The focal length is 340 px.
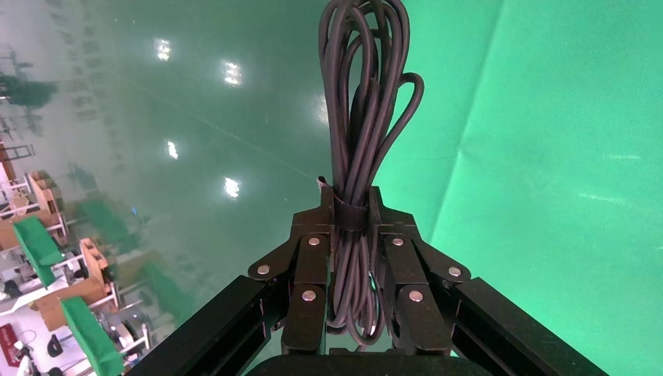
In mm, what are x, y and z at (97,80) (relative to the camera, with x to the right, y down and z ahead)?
(-620, -295, 889)

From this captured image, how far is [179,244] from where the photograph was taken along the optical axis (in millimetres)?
944

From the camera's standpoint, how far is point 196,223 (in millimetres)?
831

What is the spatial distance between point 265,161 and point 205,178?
215 mm

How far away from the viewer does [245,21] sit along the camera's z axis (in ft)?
1.64

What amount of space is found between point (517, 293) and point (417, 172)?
0.597 feet

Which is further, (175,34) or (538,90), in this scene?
(175,34)

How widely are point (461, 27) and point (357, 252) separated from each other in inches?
11.01

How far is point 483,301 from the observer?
0.09 m

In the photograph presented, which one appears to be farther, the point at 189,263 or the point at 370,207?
the point at 189,263

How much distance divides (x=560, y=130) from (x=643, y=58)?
0.07 m

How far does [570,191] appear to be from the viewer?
0.33m

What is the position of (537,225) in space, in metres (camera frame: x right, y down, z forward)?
(0.216, 0.035, 0.356)

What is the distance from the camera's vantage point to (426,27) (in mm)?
349

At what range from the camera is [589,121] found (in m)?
0.30

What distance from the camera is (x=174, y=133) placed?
2.428 ft

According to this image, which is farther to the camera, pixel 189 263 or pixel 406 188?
pixel 189 263
